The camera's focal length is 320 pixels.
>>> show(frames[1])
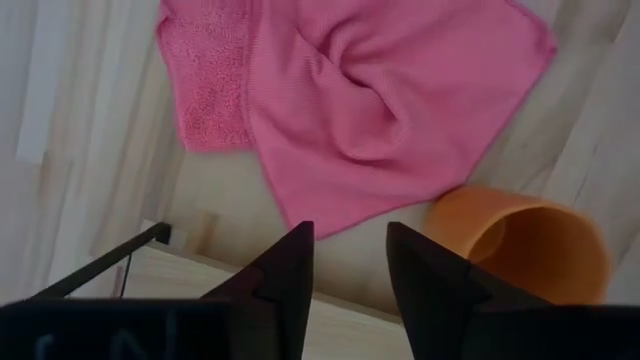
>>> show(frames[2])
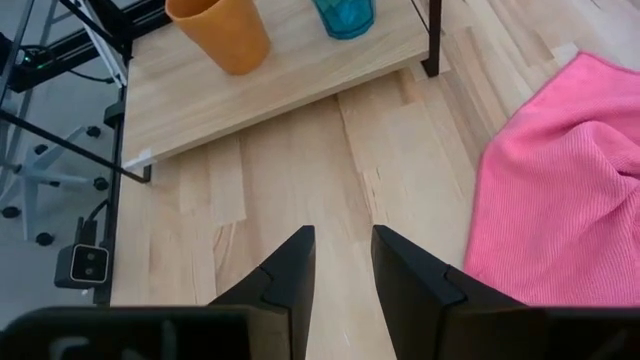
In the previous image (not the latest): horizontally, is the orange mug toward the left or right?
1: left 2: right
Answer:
2
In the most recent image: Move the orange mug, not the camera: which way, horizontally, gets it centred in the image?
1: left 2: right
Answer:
2
